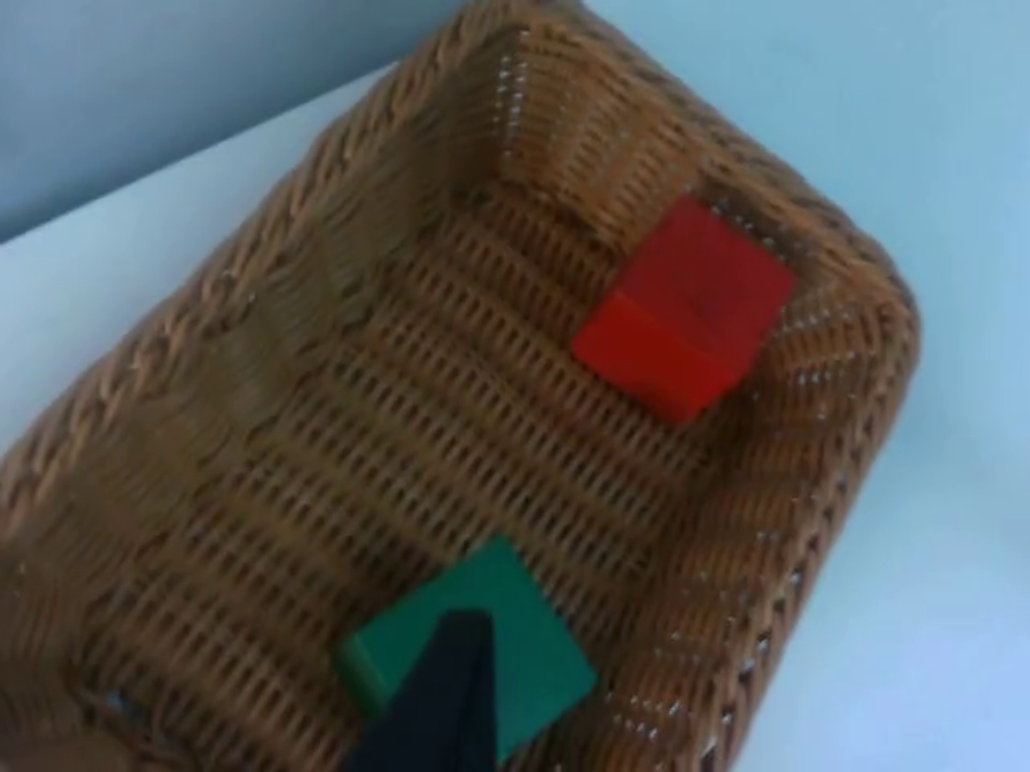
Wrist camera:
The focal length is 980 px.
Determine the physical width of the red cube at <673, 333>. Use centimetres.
About 5.0 centimetres
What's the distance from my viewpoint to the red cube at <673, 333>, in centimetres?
About 31.3 centimetres
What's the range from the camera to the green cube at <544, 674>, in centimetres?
About 26.2 centimetres
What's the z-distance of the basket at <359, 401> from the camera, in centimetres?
About 32.6 centimetres
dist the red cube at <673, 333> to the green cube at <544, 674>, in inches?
About 4.5 inches
